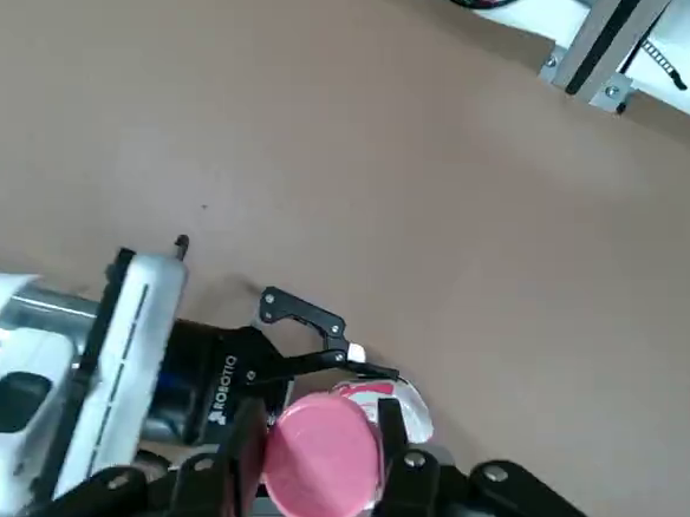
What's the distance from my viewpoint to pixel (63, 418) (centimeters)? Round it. Estimated at 20 centimeters.
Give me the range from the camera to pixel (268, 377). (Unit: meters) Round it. Maybe 0.28 meters.
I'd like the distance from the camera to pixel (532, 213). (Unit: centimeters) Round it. Roughly 39 centimeters from the viewpoint.
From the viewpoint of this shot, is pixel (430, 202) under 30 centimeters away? no
